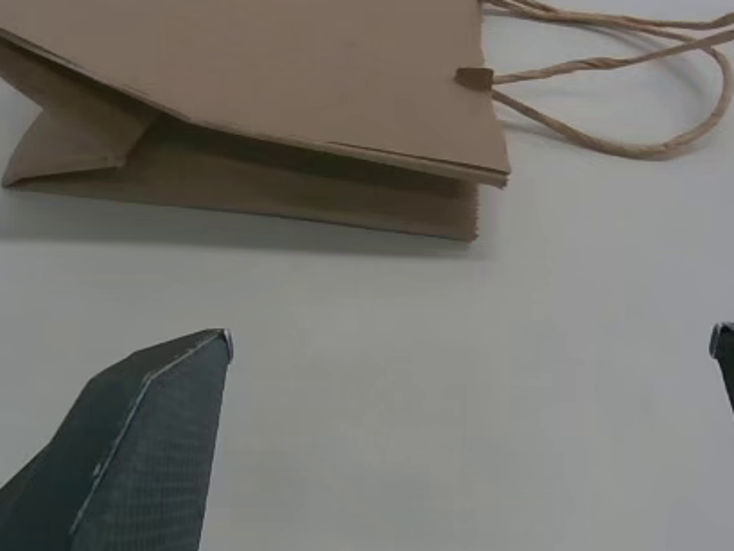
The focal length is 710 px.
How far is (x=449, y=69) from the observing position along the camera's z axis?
24.5 centimetres

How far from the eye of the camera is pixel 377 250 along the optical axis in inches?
8.94

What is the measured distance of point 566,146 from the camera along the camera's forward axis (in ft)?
0.854

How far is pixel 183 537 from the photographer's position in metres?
0.079

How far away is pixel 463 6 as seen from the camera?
278 mm

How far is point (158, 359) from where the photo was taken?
0.081 metres

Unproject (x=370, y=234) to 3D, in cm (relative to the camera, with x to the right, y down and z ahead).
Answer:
(0.1, -1.3, 23.1)

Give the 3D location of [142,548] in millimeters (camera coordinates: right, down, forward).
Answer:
(-21, 26, 67)

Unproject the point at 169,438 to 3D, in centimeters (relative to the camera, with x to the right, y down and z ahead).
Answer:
(-2.1, 1.8, 7.6)

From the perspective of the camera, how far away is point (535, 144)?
0.262m

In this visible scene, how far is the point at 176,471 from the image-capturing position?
77mm

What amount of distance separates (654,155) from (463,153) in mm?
86

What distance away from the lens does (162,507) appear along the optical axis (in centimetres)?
7.2
